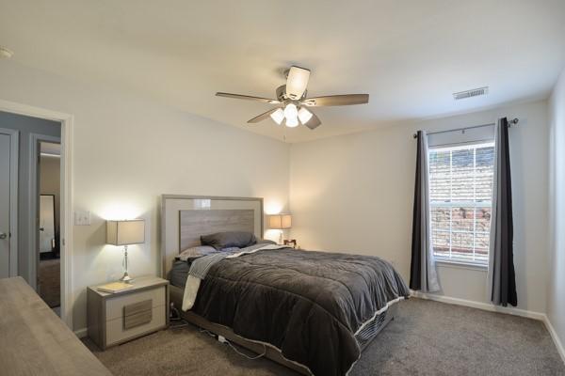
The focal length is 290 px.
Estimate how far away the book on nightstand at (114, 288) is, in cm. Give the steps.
Edge pixels: (98, 291), (132, 284)
Real span ≈ 33.3 cm
Span in the image = √((132 - 98)² + (291 - 284)²) = 35 px
Depth = focal length · real span / span in the image = 290 · 33.3 / 35 = 275.9 cm
